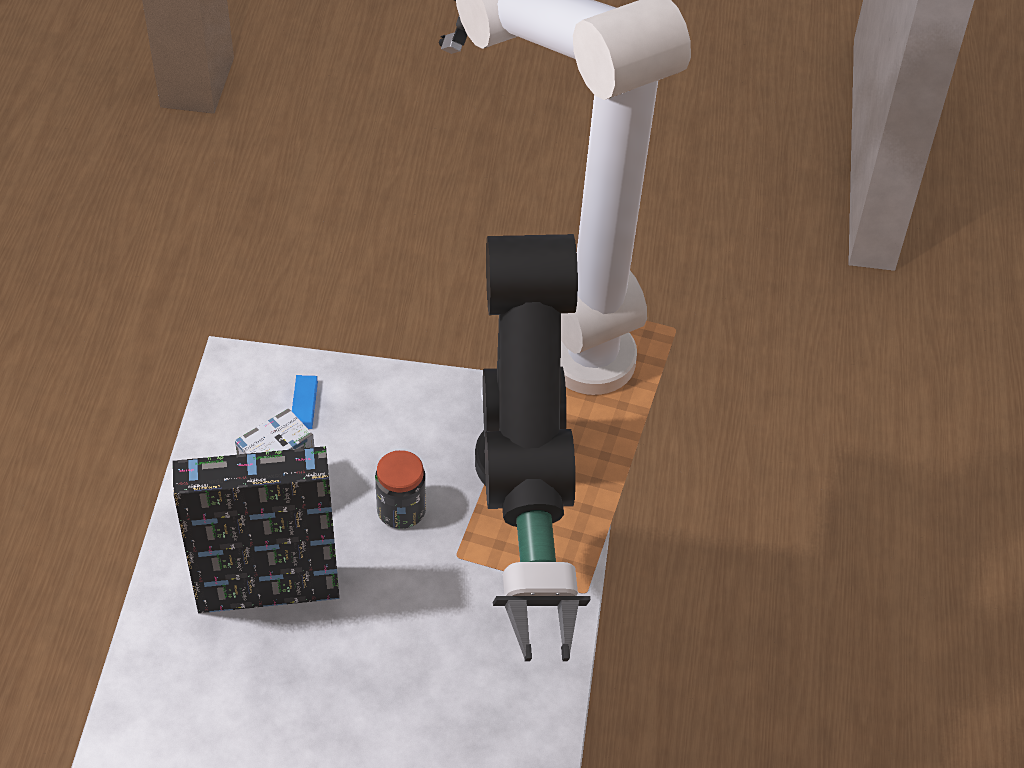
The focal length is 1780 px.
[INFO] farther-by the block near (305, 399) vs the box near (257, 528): 1.2 feet.
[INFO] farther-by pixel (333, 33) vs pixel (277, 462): 7.7 feet.
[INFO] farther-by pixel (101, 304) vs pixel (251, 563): 5.3 feet.
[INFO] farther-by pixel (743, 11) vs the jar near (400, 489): 7.3 feet.
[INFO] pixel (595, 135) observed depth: 8.0 feet.
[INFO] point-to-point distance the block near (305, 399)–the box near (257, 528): 1.3 feet.
